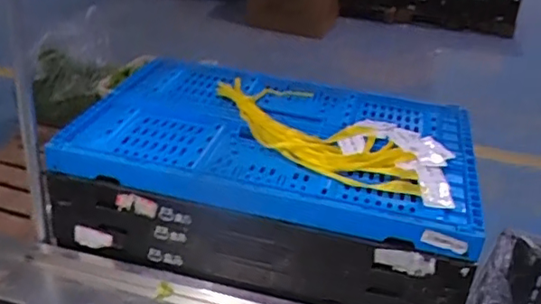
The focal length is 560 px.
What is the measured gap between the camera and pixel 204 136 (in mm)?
798

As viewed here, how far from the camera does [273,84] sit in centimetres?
93.6

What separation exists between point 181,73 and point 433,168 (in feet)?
1.516

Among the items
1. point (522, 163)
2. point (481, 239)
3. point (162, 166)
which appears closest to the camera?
point (481, 239)

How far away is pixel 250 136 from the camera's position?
79.5 cm

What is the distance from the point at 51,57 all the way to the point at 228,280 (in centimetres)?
155.7

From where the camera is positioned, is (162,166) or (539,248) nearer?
(162,166)

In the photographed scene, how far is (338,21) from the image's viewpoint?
2068mm

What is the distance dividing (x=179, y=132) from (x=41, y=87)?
140.6cm

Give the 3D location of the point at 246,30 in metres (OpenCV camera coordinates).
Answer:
(-0.108, -0.540, 2.485)

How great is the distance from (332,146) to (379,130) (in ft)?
0.279

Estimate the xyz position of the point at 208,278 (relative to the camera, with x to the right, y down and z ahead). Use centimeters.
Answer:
(-8.5, 17.3, 76.8)

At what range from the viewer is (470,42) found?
1776 mm

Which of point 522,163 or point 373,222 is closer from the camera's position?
point 373,222

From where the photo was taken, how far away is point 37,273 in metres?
0.795

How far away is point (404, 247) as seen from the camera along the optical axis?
2.199 feet

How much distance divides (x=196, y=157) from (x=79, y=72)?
4.632 feet

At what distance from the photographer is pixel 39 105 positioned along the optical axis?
2032 mm

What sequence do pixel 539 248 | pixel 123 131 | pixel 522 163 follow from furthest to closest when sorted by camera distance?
pixel 522 163 > pixel 539 248 > pixel 123 131

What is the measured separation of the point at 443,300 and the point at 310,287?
0.166 meters

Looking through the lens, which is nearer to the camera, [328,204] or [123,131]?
[328,204]

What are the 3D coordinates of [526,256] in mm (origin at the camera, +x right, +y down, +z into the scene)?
(420, 172, 925)

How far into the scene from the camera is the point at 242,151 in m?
0.773
